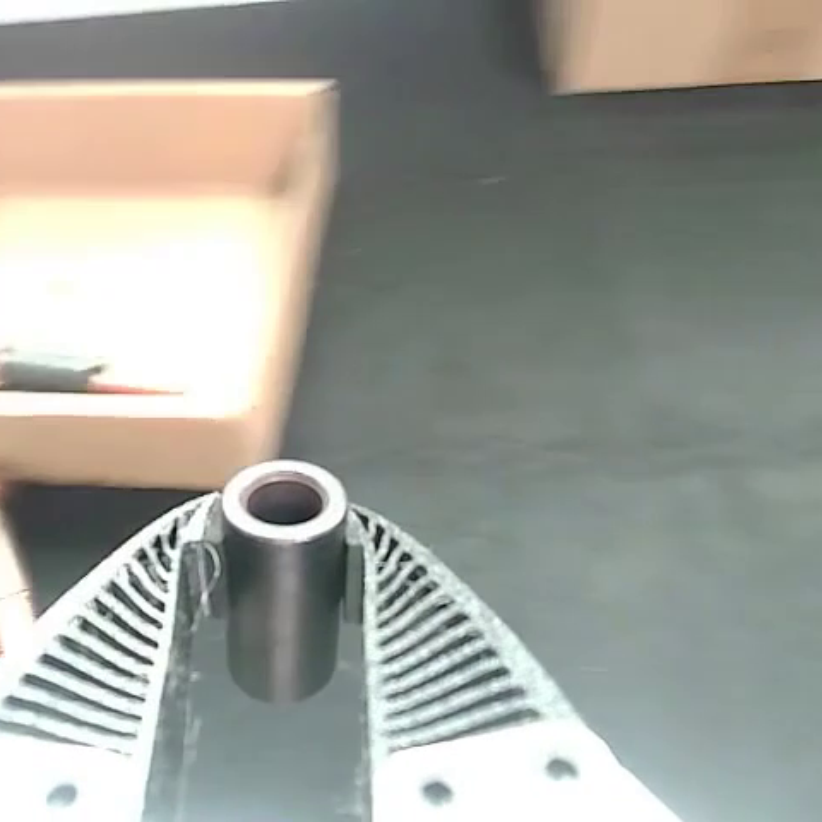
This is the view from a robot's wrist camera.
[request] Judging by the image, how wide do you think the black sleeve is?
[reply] 0.7 inches, roughly.
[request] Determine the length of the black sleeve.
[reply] It's 1.6 inches long.
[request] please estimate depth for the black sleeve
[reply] The depth is 4.4 inches.
